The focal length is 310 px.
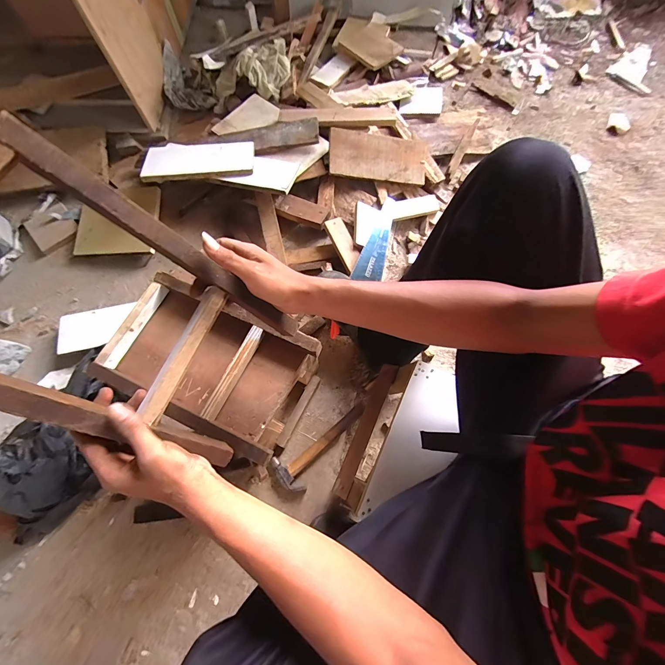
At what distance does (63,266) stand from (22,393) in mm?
783

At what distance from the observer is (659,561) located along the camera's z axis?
0.175 meters

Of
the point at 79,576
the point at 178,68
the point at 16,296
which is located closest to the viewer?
the point at 79,576

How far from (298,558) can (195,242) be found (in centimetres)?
79.8

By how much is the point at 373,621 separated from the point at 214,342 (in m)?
0.444

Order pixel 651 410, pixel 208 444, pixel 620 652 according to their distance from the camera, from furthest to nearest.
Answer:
pixel 208 444, pixel 651 410, pixel 620 652

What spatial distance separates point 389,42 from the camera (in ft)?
3.403

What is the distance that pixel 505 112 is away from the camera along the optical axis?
1.083 m

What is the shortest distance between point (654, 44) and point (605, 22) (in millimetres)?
195

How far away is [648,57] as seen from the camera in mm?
1185

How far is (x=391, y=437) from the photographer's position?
56.4 centimetres

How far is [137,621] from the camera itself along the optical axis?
0.596 metres

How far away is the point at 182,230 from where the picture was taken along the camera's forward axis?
2.828 ft

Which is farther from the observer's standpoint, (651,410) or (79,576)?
(79,576)

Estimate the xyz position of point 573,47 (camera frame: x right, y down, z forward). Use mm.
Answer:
(907, -1074, 1182)

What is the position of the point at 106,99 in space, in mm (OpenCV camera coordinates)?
(-720, -742, 998)

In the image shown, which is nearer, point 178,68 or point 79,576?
point 79,576

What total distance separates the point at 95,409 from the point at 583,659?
435mm

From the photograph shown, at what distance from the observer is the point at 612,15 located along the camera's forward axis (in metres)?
1.237

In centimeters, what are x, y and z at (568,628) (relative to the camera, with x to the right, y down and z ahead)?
(17.4, 21.8, 23.2)

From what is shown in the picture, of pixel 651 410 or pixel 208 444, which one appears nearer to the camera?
pixel 651 410

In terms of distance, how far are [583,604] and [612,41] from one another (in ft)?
6.172

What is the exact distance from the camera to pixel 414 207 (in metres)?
0.914
